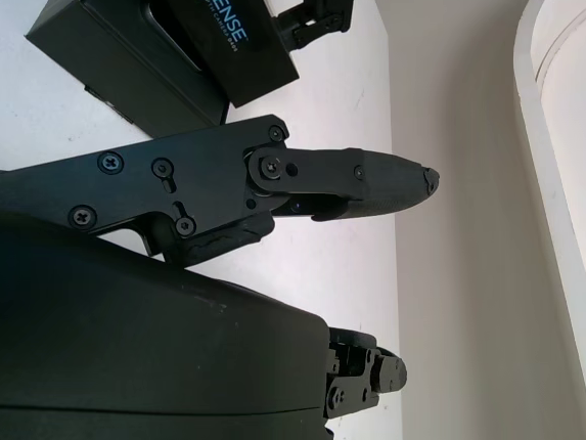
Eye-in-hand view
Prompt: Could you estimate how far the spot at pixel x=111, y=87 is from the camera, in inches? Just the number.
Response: 7.4

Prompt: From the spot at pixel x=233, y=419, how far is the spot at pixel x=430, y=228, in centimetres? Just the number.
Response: 65.9

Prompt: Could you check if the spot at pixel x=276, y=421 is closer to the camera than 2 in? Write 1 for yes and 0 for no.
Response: 0

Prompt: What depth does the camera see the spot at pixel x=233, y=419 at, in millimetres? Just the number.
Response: 71

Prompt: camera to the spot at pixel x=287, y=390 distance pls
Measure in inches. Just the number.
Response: 3.3

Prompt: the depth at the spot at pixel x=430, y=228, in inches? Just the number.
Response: 26.9

